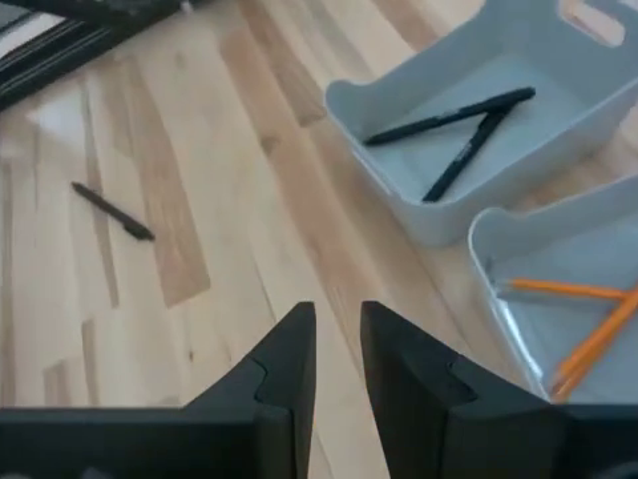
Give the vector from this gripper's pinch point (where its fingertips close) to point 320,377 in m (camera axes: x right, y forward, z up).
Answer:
(-0.004, 0.206, -0.081)

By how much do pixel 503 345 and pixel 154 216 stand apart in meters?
0.327

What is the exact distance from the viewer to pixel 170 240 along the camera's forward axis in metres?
0.404

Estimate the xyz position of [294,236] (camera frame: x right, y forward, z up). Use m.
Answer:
(-0.022, 0.373, 0.003)

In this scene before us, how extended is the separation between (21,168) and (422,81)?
475mm

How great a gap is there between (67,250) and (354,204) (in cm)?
29.9

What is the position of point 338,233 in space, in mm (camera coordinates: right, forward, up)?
(15, 363, 5)

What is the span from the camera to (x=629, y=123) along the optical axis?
34.2 cm

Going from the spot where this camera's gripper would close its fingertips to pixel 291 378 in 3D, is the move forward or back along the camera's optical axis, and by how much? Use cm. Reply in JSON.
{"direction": "back", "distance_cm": 4.3}

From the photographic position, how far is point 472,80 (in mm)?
391

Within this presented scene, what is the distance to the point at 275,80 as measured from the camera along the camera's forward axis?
460 millimetres

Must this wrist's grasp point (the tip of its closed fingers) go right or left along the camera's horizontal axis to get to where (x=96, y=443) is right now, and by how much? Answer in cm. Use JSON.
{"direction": "left", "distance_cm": 2.3}

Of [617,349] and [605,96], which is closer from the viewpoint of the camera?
[617,349]

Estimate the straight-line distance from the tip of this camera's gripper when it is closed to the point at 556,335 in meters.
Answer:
0.237

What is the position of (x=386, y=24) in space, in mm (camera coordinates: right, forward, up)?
(69, 454, 224)

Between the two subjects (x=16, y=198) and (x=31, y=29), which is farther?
(x=31, y=29)

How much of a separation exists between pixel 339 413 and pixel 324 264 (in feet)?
0.375

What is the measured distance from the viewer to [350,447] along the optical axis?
291 millimetres

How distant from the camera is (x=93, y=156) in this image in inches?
19.08

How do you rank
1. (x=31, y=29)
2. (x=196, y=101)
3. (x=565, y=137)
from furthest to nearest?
(x=31, y=29), (x=196, y=101), (x=565, y=137)

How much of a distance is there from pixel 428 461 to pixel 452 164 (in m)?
0.316

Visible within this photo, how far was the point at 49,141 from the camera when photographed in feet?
1.701

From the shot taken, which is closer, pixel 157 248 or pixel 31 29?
pixel 157 248

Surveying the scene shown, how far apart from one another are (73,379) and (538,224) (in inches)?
15.29

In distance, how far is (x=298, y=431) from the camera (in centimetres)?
6.4

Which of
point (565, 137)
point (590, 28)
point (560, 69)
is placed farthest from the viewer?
point (590, 28)

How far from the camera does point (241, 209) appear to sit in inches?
15.69
